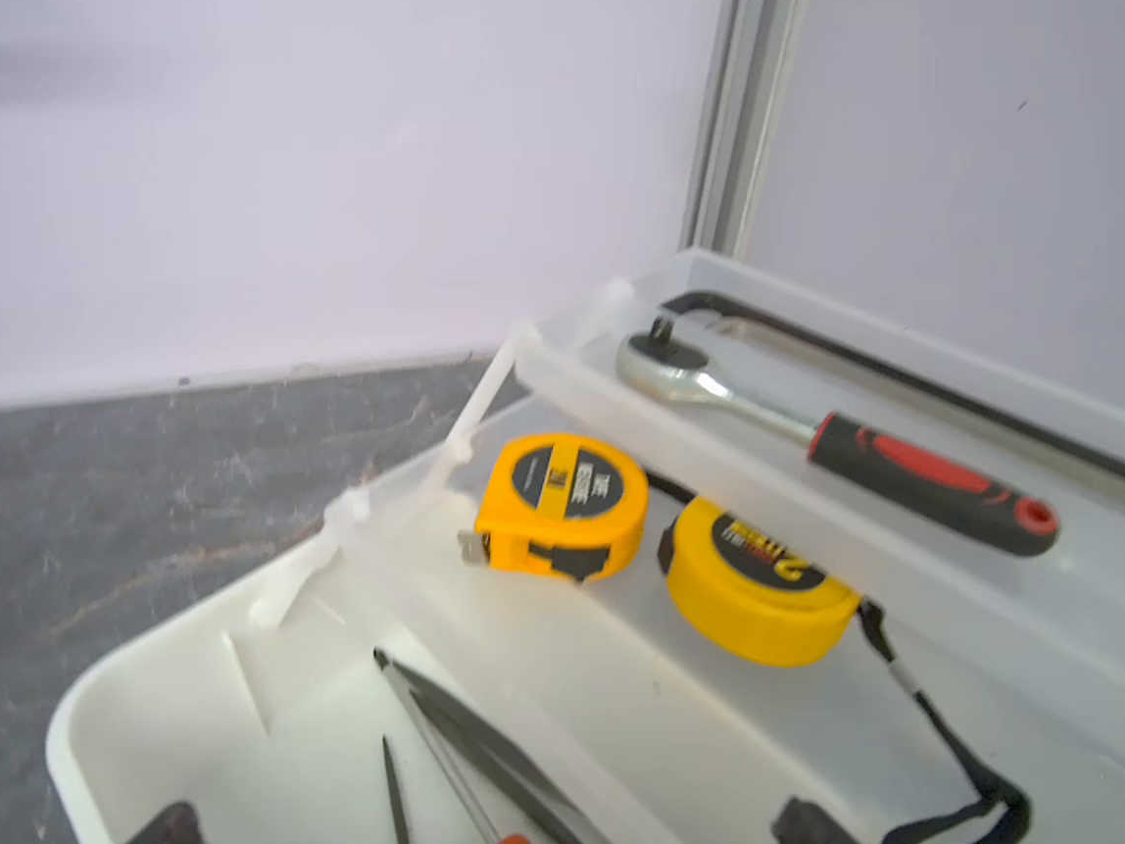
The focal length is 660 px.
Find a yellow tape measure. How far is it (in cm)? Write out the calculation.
Pixel: (568, 494)
Opposite edges: (484, 494), (644, 518)
Apparent size = √((644 − 484)² + (518 − 494)²) = 162 px
Physical size ≈ 5.6 cm
Depth = focal length × physical size ÷ apparent size = 660 × 5.6 ÷ 162 = 22.8 cm
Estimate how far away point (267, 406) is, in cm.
44.4
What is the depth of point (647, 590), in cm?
22.9
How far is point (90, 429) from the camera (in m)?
0.423
